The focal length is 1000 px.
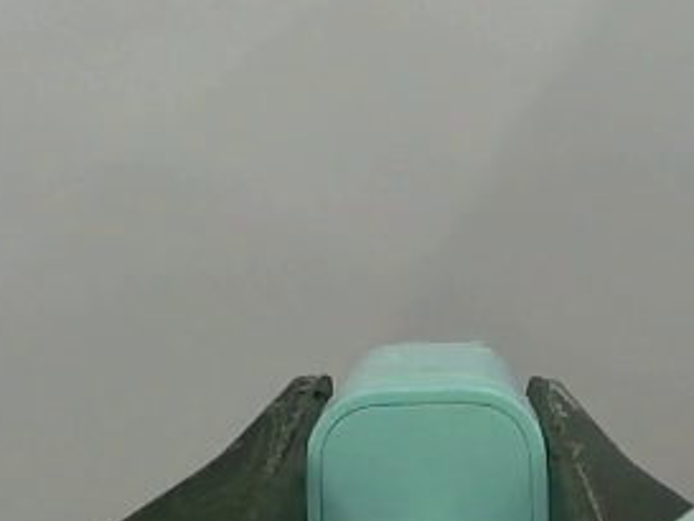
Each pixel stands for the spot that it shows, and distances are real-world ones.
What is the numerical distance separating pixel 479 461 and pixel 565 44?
0.677 meters

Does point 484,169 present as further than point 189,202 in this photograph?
Yes

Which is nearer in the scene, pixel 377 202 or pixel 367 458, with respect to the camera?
pixel 367 458

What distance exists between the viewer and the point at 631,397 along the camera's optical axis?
880 millimetres

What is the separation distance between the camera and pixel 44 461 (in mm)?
651

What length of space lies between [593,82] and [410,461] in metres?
0.699

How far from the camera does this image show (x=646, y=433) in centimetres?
90.3

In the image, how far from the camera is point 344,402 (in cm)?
11.1

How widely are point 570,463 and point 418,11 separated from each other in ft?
1.991

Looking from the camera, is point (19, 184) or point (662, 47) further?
point (662, 47)

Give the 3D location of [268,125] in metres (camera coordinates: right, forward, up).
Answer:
(-0.050, 0.655, 0.088)

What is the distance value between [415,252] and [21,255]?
275mm

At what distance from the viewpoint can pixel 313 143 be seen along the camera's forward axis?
0.672m

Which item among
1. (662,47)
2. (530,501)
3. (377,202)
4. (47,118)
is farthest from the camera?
(662,47)

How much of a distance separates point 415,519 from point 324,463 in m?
0.012

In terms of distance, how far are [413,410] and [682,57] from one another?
76.0 centimetres

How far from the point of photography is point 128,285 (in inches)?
25.32

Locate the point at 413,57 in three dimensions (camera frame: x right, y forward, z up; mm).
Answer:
(46, 688, 140)

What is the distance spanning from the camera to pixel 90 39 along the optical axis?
0.592 metres

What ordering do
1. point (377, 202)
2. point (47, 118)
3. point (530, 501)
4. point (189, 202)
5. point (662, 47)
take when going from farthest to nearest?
point (662, 47), point (377, 202), point (189, 202), point (47, 118), point (530, 501)

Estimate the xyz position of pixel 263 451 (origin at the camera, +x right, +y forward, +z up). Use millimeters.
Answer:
(-9, 112, -21)

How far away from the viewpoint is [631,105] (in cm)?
78.7

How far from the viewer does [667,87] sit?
79.8 centimetres
